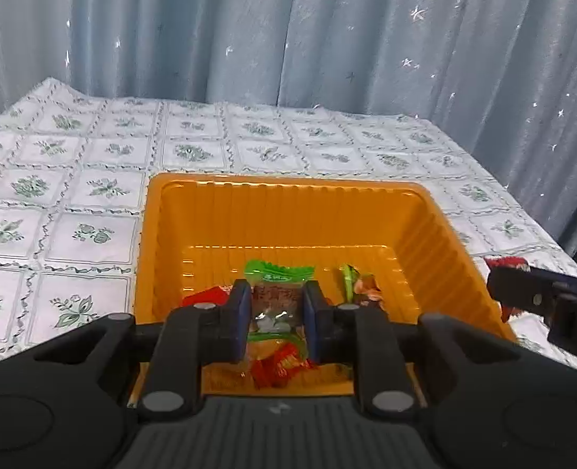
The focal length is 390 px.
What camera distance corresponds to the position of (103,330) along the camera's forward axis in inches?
3.45

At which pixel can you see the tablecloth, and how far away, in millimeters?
(25, 229), 330 millimeters

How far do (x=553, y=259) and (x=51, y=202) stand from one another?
624 millimetres

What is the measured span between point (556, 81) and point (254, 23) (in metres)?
0.864

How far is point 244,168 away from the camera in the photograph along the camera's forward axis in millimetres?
491

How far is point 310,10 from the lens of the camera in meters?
0.607

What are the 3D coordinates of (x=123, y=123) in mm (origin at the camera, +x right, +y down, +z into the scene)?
(-247, -161, 535)

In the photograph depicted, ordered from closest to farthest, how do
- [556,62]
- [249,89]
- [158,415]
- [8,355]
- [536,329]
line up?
[158,415], [8,355], [536,329], [249,89], [556,62]

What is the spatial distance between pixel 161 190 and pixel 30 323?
6.30 inches

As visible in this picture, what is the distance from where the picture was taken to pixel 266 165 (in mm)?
506

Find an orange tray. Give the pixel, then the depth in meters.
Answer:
(288, 206), 0.365 meters

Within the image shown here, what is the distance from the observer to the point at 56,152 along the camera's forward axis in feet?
1.447

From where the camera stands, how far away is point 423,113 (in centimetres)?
78.4

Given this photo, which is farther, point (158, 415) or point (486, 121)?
point (486, 121)

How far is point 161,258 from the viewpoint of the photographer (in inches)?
11.04

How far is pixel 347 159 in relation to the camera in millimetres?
560

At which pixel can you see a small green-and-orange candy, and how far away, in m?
(355, 282), 0.344 m

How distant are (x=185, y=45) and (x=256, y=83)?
6.11 inches

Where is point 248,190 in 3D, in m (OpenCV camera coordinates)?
(-0.035, -0.039, 0.349)

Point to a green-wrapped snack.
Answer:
(276, 275)

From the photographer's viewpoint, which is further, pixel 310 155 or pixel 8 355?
pixel 310 155
